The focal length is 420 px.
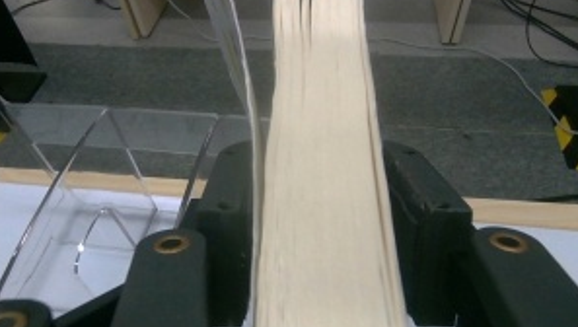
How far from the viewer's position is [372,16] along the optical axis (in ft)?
5.51

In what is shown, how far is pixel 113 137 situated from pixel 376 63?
132.5 centimetres

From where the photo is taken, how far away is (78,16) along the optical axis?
177.9 cm

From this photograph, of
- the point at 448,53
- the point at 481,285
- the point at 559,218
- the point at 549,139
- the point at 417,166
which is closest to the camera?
the point at 481,285

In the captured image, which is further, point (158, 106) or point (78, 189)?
point (158, 106)

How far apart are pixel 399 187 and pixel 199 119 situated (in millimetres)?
202

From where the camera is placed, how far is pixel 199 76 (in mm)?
1501

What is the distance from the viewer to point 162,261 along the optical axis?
0.07 metres

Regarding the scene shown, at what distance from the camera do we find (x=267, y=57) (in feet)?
5.07

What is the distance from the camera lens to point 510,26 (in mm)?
1590

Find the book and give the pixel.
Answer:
(324, 154)

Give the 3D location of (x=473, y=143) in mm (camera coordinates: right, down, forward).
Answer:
(543, -61, 1253)

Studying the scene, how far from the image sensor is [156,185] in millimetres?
392

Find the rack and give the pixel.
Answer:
[108, 166]

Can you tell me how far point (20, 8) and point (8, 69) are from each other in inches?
20.99

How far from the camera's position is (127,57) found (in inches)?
62.30

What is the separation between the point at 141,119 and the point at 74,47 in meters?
1.61

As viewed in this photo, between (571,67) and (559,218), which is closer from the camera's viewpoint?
(559,218)

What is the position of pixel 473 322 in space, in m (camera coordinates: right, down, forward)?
(0.030, 0.026, 0.070)
